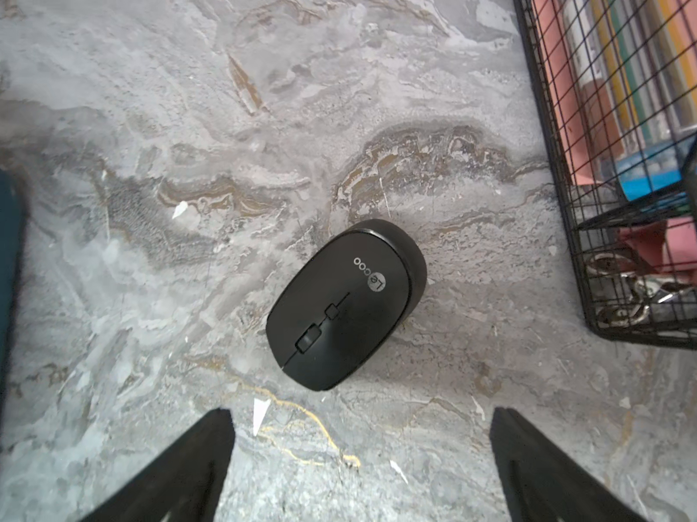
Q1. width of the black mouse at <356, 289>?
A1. 5.6 cm

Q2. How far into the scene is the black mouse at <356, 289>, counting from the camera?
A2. 14.9 cm

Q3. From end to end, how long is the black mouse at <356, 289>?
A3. 9.6 cm

